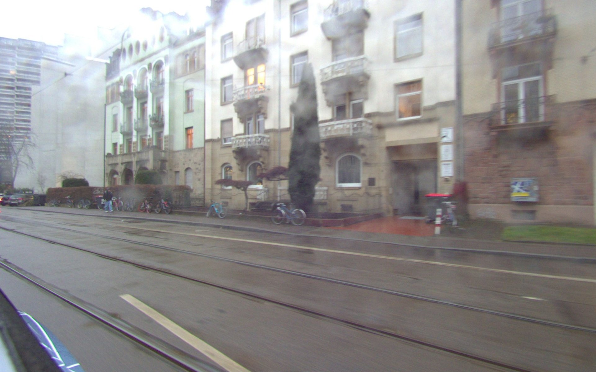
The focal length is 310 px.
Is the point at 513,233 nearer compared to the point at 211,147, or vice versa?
the point at 513,233

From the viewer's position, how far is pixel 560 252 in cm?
797

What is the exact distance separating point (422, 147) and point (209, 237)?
40.7 ft

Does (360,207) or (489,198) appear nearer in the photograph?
(489,198)

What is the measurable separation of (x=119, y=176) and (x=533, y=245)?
34170mm

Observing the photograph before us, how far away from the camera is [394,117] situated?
1746 centimetres

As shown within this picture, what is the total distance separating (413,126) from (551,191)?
6.57 meters

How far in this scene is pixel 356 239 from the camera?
10634 mm

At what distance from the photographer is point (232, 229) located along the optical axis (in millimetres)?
13316

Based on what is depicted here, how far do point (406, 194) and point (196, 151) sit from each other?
1820 cm

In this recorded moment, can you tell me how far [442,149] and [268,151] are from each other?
11.5 m

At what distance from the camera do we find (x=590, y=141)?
12563 mm

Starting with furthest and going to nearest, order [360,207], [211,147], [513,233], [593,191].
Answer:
[211,147], [360,207], [593,191], [513,233]

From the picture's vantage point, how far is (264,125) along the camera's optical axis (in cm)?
2719

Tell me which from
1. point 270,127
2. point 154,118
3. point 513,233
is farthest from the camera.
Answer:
point 154,118

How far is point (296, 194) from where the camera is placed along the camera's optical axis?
1427 cm

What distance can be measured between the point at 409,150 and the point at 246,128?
12.4 metres

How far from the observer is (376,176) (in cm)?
1752

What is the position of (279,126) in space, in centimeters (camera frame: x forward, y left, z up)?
(2227, 100, 408)

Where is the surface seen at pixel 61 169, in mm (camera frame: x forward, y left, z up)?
(52027, 38941, 2574)

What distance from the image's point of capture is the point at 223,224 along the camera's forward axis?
14785mm

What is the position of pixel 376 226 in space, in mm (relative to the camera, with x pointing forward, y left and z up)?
(17374, -4632, -2290)

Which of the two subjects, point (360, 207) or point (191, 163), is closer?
point (360, 207)
